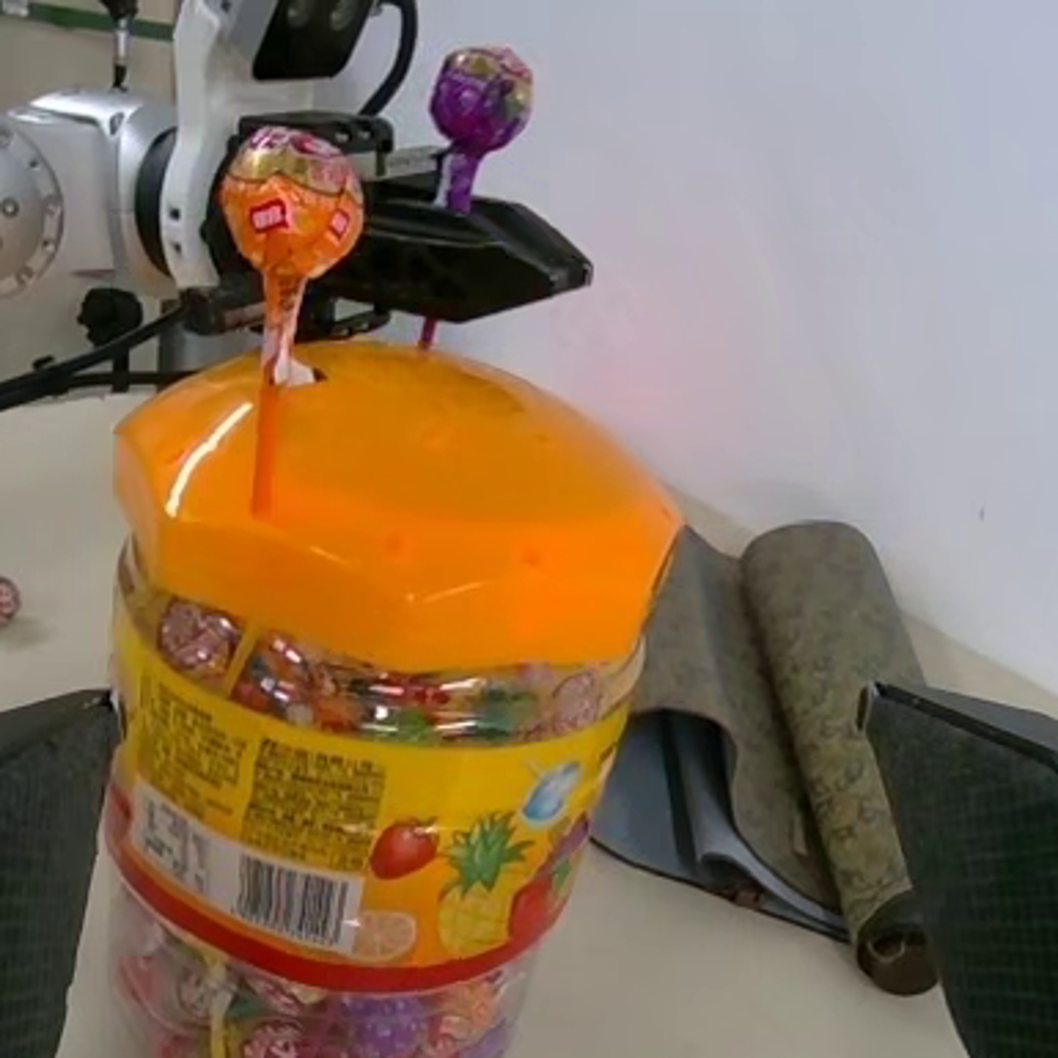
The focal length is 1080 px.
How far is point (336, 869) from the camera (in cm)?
25.8
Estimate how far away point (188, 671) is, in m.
0.245
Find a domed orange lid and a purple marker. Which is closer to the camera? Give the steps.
Domed orange lid: pixel (457, 523), depth ≈ 23.7 cm
Purple marker: pixel (482, 97), depth ≈ 27.4 cm
Compare the depths: 23.7 < 27.4
Closer to the camera: domed orange lid
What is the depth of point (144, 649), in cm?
25.2
